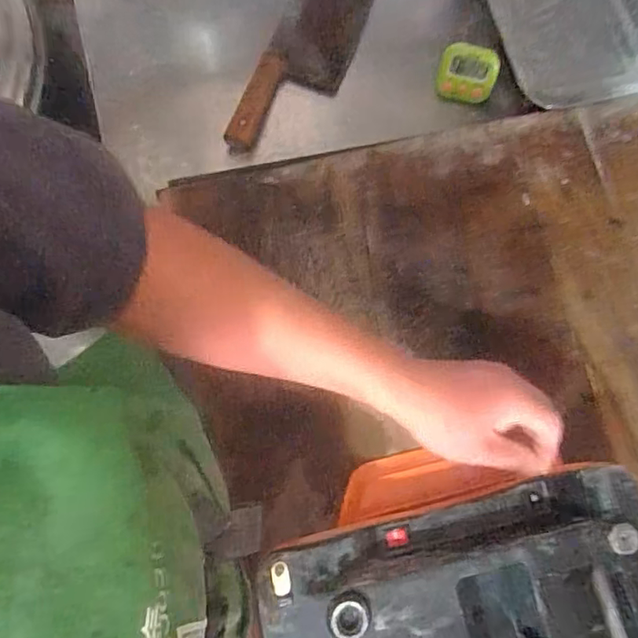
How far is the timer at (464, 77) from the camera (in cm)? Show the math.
Endpoints: (475, 44), (460, 104)
True size ≈ 7.0 cm
Size in the image = √((475 - 460)² + (104 - 44)²) = 62 px
Focal length ≈ 540 px
Distance from the camera = focal length · true size / size in the image = 540 · 7.0 / 62 = 61.0 cm
